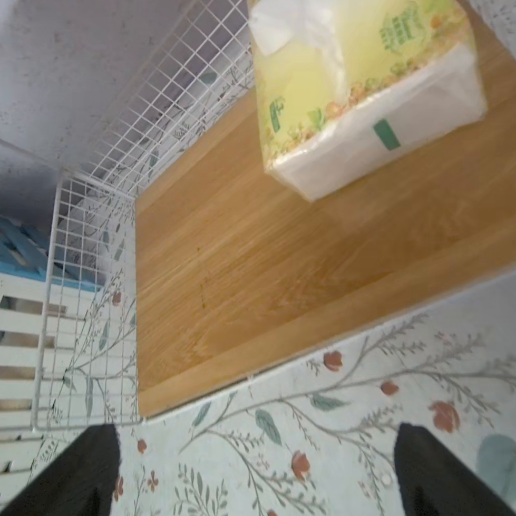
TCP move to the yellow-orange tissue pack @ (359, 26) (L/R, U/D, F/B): right by 4 cm, up by 10 cm, forward by 11 cm
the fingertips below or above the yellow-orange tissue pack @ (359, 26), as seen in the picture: below
